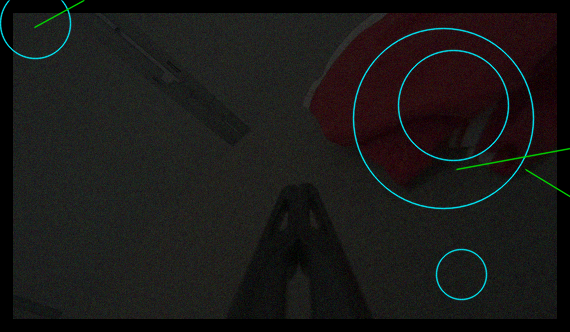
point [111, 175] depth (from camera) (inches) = 31
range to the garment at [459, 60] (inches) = 6
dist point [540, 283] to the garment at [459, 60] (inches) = 5
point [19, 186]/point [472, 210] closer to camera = point [472, 210]
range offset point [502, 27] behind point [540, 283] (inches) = 1
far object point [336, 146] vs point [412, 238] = point [336, 146]
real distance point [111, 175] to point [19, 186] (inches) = 9
